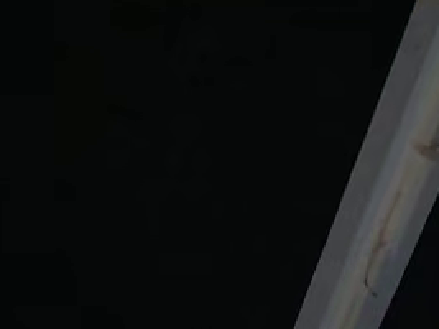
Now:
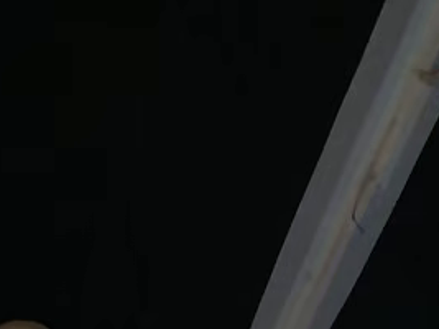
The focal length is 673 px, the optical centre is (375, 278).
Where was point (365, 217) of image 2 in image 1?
[377, 283]
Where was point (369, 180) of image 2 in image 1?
[378, 248]
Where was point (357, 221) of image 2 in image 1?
[369, 287]
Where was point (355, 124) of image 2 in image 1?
[363, 197]
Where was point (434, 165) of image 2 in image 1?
out of view
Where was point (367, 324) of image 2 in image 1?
out of view
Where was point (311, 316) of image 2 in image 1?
out of view
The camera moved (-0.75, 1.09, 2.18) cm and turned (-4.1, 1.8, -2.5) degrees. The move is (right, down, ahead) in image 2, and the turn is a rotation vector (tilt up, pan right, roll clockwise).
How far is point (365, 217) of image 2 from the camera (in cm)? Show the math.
In image 1: (377, 283)
Lens distortion: small
Without the rotation = (377, 283) rotated by (4.1, -1.8, 2.5) degrees = (357, 234)
Shift in y = 234 - 217 = 17 px
Pixels from centre = 234 - 278 = -44 px
Depth = (focal length · move down - pixels from centre · move ahead) / shift = (673 · 1.09 - (-44) · 2.18) / 17 = (733.57 - (-95.92)) / 17 = 829.49 / 17 = 48.8 cm
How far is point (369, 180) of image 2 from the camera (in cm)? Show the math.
In image 1: (378, 248)
Lens distortion: small
Without the rotation = (378, 248) rotated by (4.1, -1.8, 2.5) degrees = (359, 199)
Shift in y = 199 - 180 = 19 px
Pixels from centre = 199 - 278 = -79 px
Depth = (focal length · move down - pixels from centre · move ahead) / shift = (673 · 1.09 - (-79) · 2.18) / 19 = (733.57 - (-172.22)) / 19 = 905.79 / 19 = 47.7 cm
